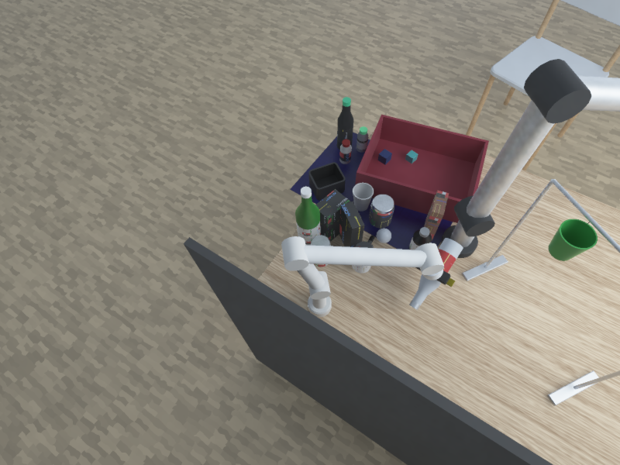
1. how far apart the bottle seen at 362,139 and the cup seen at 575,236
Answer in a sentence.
The distance separating the bottle seen at 362,139 and the cup seen at 575,236 is roughly 2.7 feet.
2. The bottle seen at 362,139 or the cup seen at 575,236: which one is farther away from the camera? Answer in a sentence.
Of the pair the bottle seen at 362,139 and the cup seen at 575,236, the one farther out is the bottle.
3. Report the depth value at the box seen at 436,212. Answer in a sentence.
The depth of the box seen at 436,212 is 4.1 feet.
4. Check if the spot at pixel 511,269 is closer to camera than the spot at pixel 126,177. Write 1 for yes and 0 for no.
1
